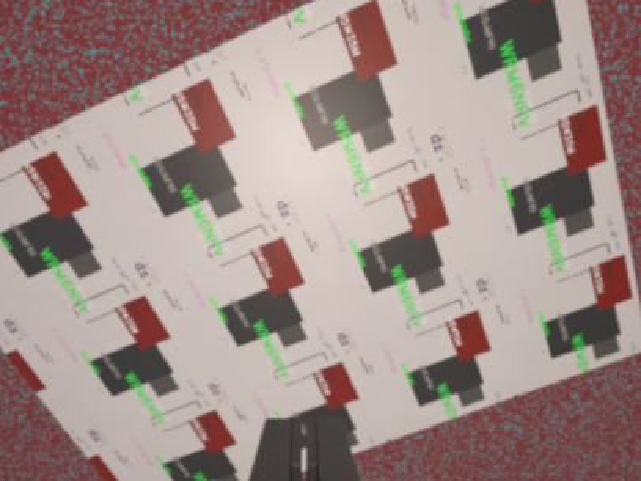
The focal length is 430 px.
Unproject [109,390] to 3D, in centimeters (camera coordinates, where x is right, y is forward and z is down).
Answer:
(-10.8, 21.4, 7.8)

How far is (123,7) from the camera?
16.7cm

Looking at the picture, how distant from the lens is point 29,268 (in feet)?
0.64

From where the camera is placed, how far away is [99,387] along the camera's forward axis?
8.39 inches

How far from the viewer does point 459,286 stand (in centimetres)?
20.4

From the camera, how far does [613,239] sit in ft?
0.66

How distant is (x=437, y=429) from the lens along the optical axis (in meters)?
0.23

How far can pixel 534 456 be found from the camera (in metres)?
0.24

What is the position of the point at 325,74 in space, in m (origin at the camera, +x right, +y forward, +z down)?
(0.002, 0.176, -0.066)

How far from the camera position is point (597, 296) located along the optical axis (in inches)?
8.21

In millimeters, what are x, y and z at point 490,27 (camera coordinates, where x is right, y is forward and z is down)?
(67, 173, -83)

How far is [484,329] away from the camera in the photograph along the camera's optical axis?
21.1 centimetres
